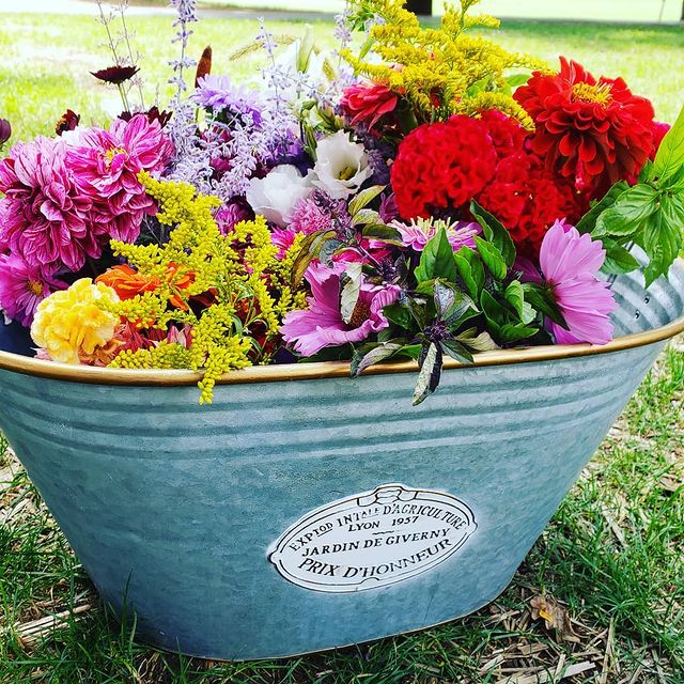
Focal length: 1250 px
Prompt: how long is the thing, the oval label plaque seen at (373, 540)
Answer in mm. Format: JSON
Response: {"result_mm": 140}

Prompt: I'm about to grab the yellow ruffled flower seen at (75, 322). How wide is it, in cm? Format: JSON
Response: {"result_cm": 5.5}

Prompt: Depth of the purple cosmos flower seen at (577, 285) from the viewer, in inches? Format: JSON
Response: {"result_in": 29.9}

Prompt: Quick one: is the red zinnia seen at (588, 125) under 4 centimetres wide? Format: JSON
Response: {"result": false}

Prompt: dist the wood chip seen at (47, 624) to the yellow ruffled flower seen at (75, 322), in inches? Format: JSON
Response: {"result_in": 12.5}

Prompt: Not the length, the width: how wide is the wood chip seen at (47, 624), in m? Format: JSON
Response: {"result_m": 0.012}

